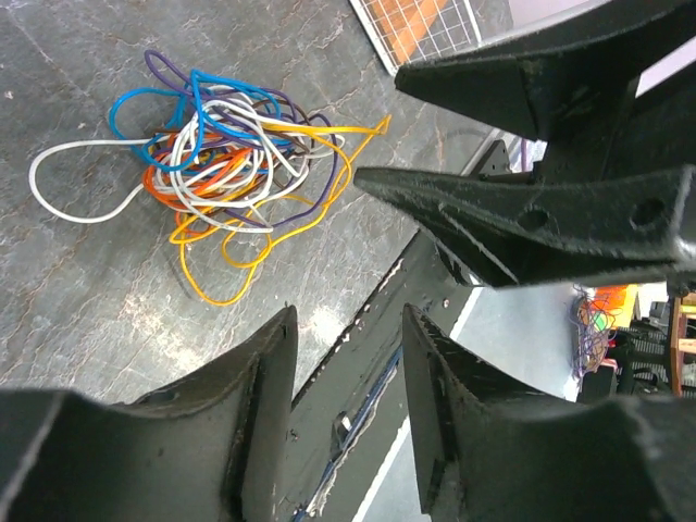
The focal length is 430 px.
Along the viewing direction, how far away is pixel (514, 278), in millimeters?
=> 167 mm.
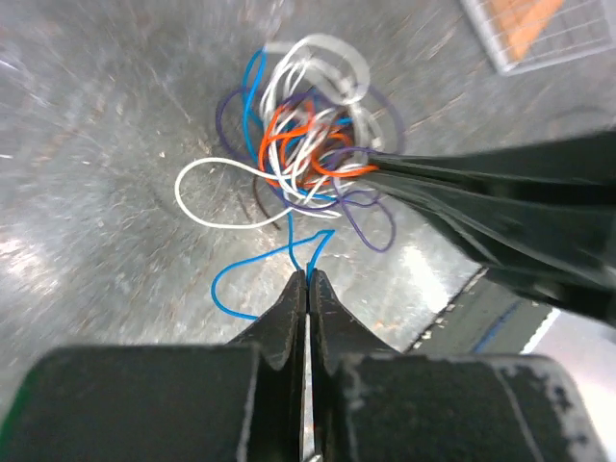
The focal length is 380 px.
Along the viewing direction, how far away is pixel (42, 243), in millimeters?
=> 168 mm.
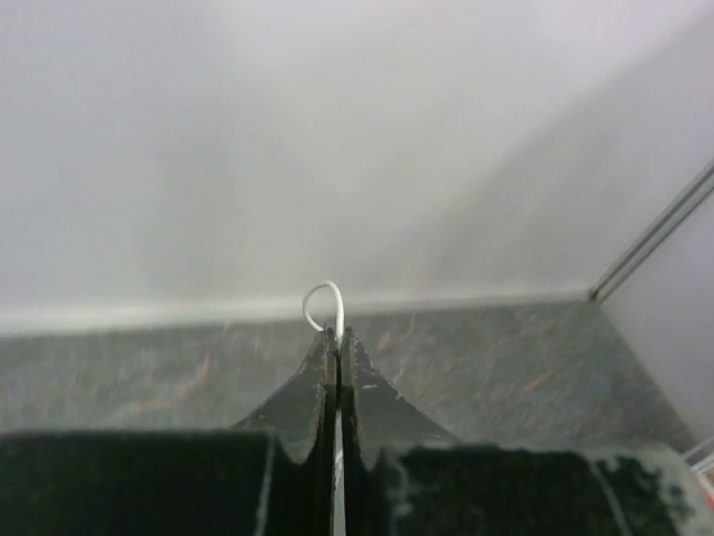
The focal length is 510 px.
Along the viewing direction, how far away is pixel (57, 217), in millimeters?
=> 548 mm.
